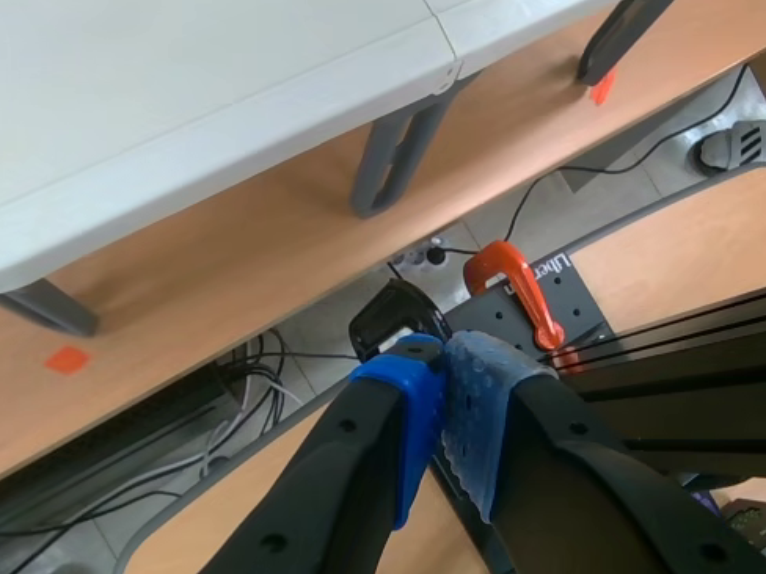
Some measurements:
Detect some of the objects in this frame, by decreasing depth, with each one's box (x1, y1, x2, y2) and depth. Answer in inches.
1. white cable: [199, 340, 251, 480]; 43.4 in
2. orange tape piece: [592, 67, 617, 107]; 22.3 in
3. orange clamp: [463, 240, 565, 351]; 19.7 in
4. orange tape piece: [44, 347, 89, 375]; 17.7 in

